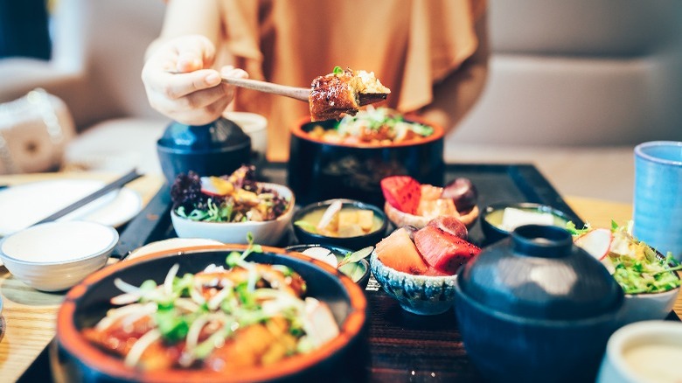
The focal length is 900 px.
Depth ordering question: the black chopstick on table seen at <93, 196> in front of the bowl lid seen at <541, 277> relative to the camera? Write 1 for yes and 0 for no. 0
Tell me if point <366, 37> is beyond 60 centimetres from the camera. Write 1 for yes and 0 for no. 1
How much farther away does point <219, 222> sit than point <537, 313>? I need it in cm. 21.0
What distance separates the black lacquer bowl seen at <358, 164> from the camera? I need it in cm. 88.5
